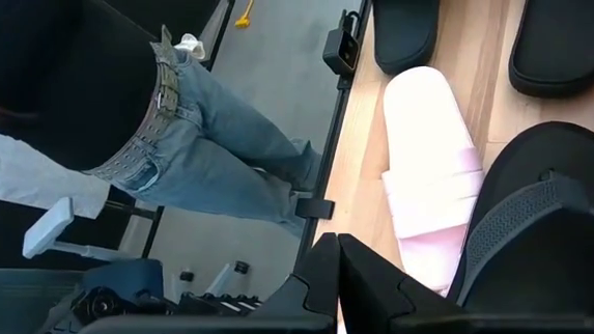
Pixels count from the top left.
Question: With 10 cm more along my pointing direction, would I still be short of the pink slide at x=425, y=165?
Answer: Yes.

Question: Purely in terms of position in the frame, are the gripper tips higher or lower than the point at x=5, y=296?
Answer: Higher.

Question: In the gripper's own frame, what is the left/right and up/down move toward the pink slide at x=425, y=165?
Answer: Right: 11.2 cm and down: 4.0 cm.

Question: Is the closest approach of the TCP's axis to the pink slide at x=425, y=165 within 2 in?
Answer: No.

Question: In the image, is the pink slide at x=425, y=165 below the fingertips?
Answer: No.

